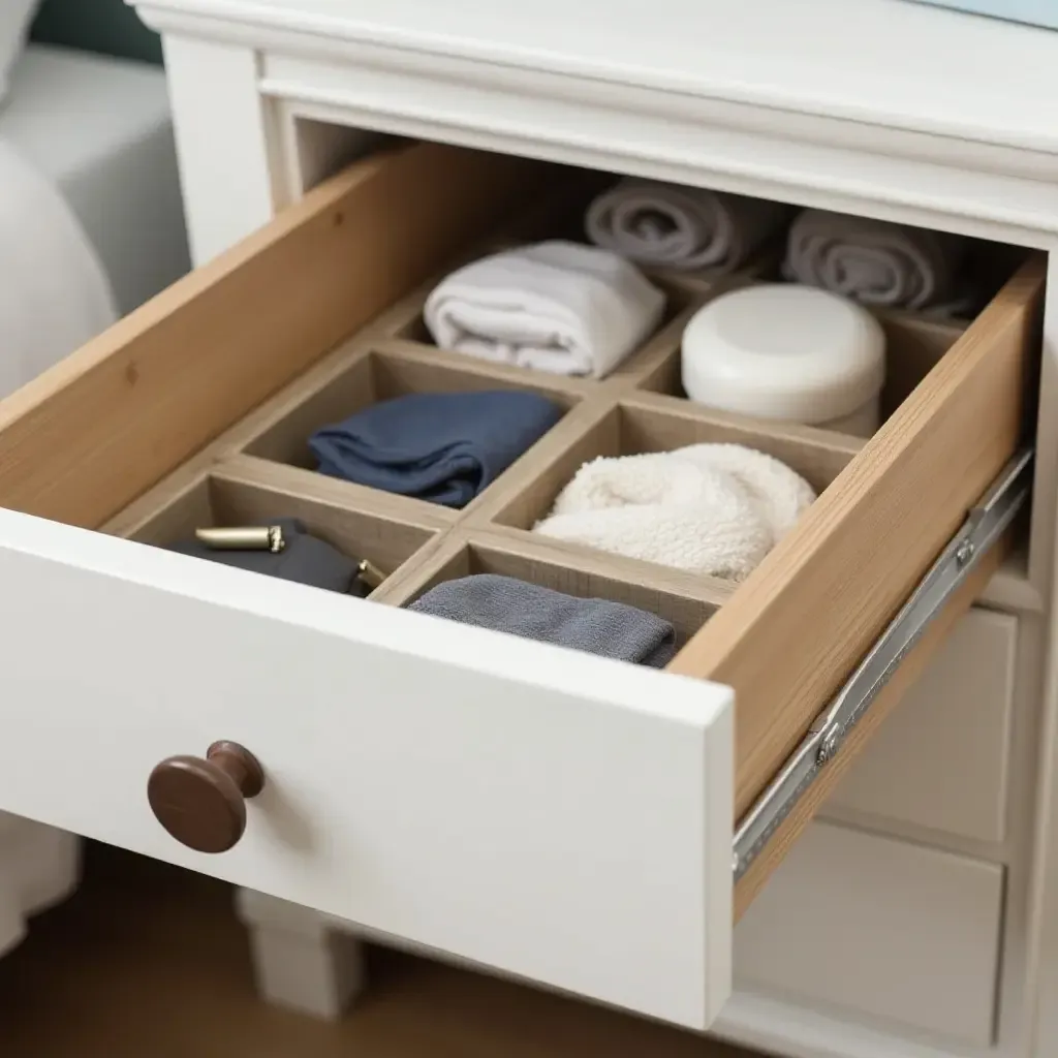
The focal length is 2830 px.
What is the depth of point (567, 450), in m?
1.275
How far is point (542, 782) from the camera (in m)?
1.013
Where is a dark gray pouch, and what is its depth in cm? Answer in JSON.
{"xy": [290, 559], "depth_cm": 122.1}
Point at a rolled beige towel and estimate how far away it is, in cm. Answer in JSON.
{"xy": [682, 225], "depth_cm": 142.5}
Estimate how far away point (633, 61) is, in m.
1.237
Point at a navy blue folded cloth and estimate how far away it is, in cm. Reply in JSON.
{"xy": [434, 442], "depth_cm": 128.4}
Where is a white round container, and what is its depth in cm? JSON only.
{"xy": [787, 358], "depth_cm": 129.9}
